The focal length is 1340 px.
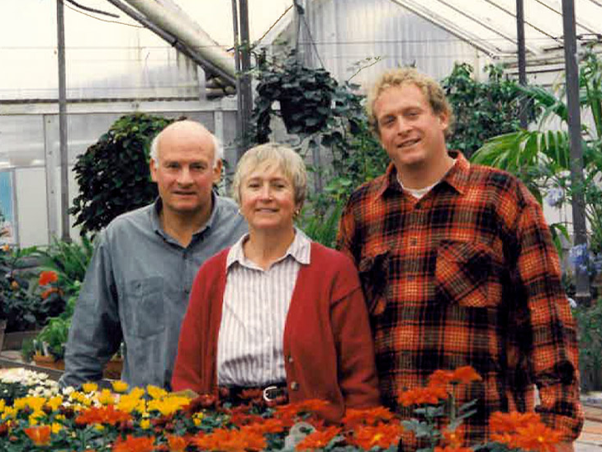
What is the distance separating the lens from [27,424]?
2883 mm

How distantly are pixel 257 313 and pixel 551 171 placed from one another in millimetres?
6123

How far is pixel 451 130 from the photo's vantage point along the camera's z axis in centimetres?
318

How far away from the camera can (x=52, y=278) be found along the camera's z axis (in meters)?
11.3

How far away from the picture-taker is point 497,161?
956cm

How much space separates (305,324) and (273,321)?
0.08 m

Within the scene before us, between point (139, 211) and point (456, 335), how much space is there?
1073 millimetres

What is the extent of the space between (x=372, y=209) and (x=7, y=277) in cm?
1005

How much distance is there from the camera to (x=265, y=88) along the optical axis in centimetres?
1074

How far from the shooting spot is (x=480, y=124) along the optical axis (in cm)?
1569

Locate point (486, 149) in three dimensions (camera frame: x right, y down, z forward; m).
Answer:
(1.37, -0.56, 9.87)

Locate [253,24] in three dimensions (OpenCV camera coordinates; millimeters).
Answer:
(-639, -2688, 17813)

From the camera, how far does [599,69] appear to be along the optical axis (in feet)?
30.7

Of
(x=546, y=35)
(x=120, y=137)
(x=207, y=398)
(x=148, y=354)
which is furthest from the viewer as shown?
(x=546, y=35)

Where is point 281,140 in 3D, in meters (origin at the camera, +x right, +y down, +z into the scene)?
(-0.26, -1.11, 17.20)

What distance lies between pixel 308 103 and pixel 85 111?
6832 millimetres

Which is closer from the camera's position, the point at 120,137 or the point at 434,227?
the point at 434,227

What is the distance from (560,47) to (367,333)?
1429cm

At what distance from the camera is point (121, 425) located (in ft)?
8.93

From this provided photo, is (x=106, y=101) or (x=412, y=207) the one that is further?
(x=106, y=101)

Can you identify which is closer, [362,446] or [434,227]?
[362,446]

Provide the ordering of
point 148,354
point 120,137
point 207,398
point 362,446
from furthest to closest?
point 120,137 → point 148,354 → point 207,398 → point 362,446

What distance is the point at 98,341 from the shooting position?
11.7 ft
